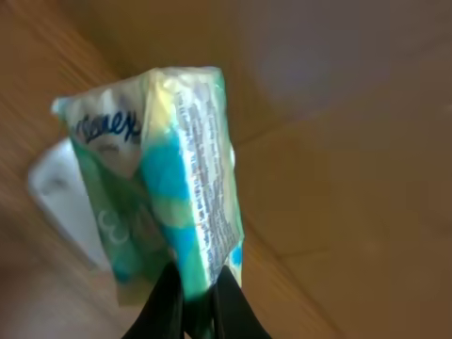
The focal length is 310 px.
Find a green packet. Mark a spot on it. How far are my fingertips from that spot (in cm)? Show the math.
Where the fingertips would meet: pixel (205, 280), depth ≈ 9.5 cm
Green packet: pixel (147, 122), depth ≈ 6.9 cm
Forward = object depth - fingertip depth = 6.9 - 9.5 = -2.6 cm
Right of the fingertips ≈ -1.3 cm
Down from the fingertips ≈ -4.5 cm
Straight-line distance = √(forward² + right² + down²) = √((-2.6)² + (-1.3)² + (-4.5)²) = 5.4 cm
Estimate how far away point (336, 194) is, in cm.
28.3
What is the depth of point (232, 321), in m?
0.061
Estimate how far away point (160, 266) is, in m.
0.091
